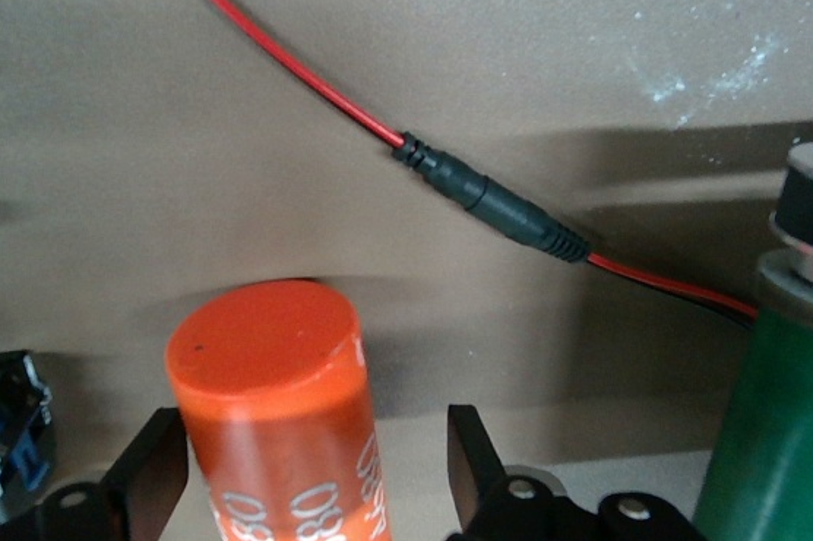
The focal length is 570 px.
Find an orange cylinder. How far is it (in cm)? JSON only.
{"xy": [266, 364], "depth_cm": 12.2}
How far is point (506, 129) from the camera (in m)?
0.143
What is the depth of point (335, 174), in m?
0.144
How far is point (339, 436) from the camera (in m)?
0.127
